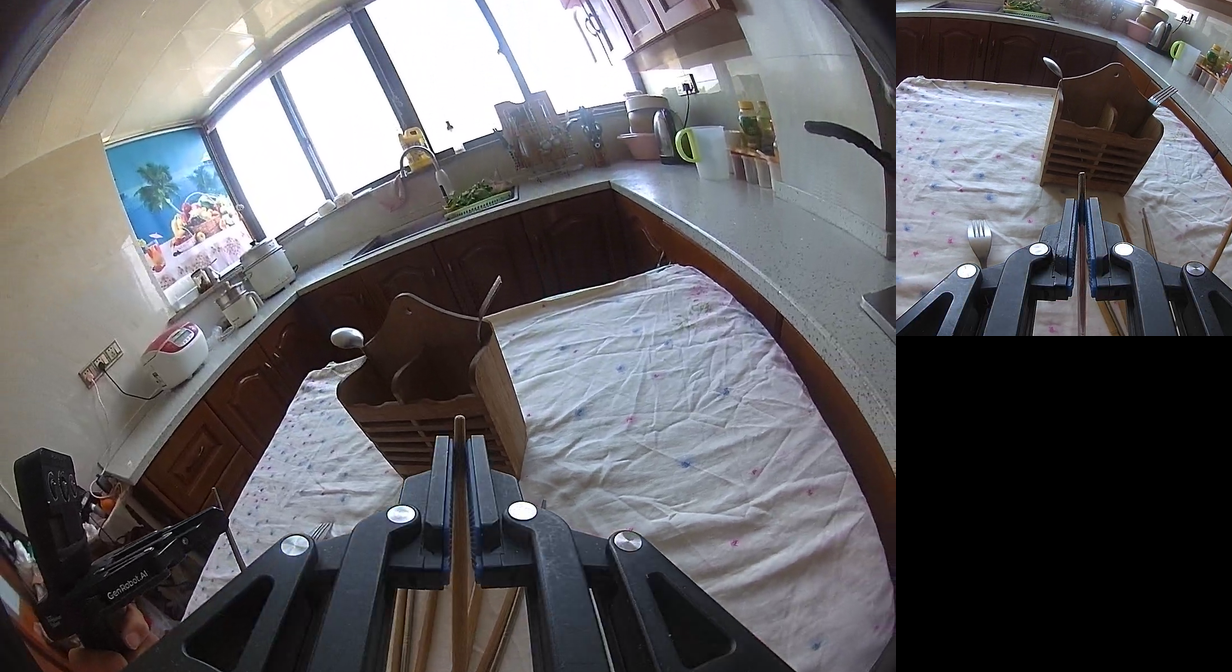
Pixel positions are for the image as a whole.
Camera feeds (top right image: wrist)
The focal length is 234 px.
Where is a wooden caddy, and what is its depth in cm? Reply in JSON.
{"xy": [1102, 143], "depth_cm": 30.3}
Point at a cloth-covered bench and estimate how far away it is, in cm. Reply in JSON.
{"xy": [939, 143], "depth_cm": 33.9}
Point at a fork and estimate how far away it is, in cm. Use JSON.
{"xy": [1160, 99], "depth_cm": 32.4}
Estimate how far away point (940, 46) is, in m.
1.04
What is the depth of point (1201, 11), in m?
1.27
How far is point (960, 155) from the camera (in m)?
0.34
